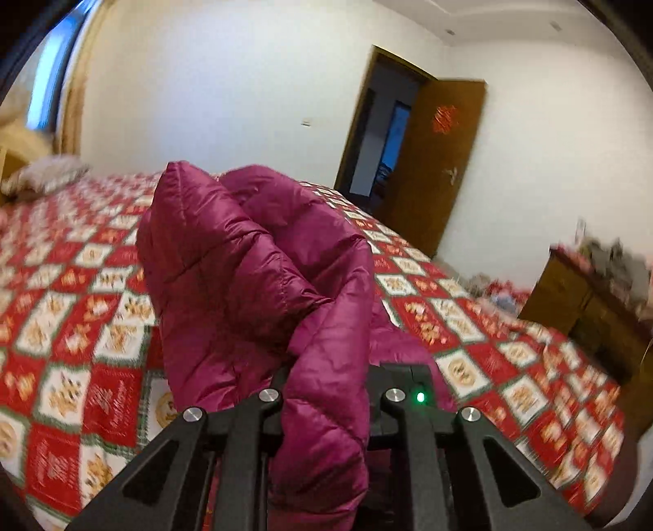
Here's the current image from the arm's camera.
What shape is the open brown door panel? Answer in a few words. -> A tall, flat rectangle
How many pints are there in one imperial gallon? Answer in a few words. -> Eight pints
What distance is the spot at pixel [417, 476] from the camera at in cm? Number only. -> 4.3
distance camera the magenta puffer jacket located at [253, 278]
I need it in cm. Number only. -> 11.5
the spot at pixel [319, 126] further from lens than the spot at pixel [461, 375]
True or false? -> True.
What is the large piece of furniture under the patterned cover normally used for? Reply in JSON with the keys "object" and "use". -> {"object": "bed", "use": "sleeping or resting on"}
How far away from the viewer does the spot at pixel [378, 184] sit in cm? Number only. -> 399.4
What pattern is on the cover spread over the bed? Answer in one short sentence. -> It has a patchwork-like pattern of red and cream squares with floral designs.
